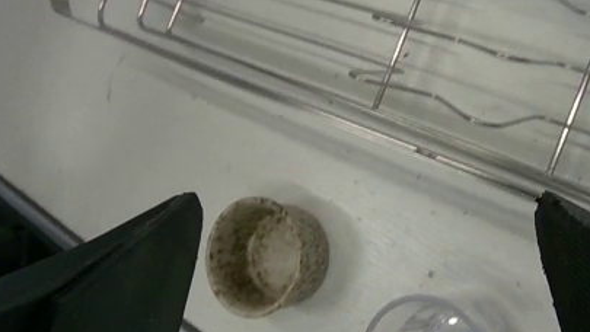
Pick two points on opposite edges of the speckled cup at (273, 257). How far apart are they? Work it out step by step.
Actual span ≈ 7.7 cm
Opposite edges: (207, 257), (328, 257)
Span in the image = 328 − 207 = 121 px
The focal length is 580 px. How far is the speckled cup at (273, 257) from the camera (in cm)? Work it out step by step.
Depth = focal length × actual span ÷ span in the image = 580 × 7.7 ÷ 121 = 36.9 cm
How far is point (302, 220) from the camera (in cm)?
35.6
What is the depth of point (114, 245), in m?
0.106
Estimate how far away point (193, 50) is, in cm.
45.3
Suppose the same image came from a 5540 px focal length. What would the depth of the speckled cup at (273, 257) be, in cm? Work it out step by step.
Depth = focal length × actual span ÷ span in the image = 5540 × 7.7 ÷ 121 = 352.5 cm
